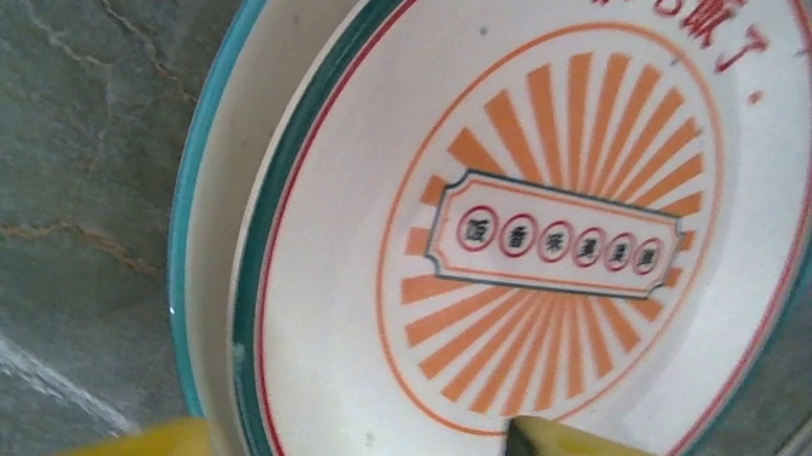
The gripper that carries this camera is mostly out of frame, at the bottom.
pointing at the plate seen at column 533, row 191: required horizontal and vertical move
Roughly is fine. Answer in a sentence.
Aiming the tool tip at the plate seen at column 533, row 191 without moving forward requires 42 millimetres to the right and 24 millimetres up.

what depth is the plate seen at column 533, row 191 at
Roughly is fine. Answer in a sentence.
The photo places the plate seen at column 533, row 191 at a depth of 135 millimetres.

